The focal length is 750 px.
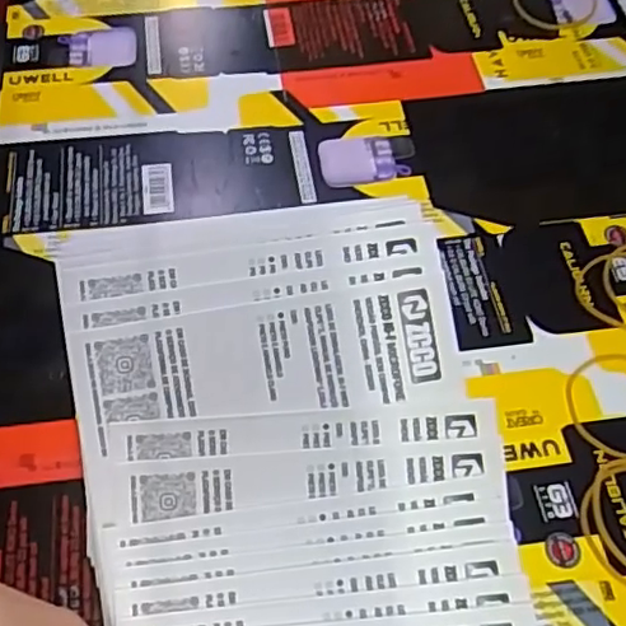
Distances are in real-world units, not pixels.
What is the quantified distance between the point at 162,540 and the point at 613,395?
0.190 metres

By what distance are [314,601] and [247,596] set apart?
2.0 centimetres

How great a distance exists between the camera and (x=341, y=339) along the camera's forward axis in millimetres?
238

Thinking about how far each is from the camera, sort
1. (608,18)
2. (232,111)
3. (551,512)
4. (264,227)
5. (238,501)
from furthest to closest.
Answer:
(608,18)
(232,111)
(551,512)
(264,227)
(238,501)

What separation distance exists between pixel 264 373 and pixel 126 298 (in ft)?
0.161

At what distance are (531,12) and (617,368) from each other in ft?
0.755

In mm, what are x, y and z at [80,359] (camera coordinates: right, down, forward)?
(-72, 14, 230)

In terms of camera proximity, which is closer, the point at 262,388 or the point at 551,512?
the point at 262,388

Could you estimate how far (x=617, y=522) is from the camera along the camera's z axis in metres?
0.285

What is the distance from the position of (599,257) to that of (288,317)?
0.580 feet

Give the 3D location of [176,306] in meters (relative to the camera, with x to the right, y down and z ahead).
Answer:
(-0.043, -0.002, 0.235)

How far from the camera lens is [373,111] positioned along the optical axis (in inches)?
15.31

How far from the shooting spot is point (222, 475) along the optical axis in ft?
0.754

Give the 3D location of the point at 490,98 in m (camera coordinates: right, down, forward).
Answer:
(0.093, -0.113, 0.401)

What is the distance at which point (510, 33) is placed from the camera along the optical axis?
424mm

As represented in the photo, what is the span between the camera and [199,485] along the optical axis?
0.229m

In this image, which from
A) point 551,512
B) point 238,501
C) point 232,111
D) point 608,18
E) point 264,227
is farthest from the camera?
point 608,18

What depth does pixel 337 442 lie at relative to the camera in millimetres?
235

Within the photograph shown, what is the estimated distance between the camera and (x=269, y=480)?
0.231 m

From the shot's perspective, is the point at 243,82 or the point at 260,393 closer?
the point at 260,393

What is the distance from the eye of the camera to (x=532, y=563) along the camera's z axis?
27.5cm

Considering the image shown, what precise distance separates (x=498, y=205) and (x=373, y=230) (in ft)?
0.443

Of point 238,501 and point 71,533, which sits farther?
point 71,533
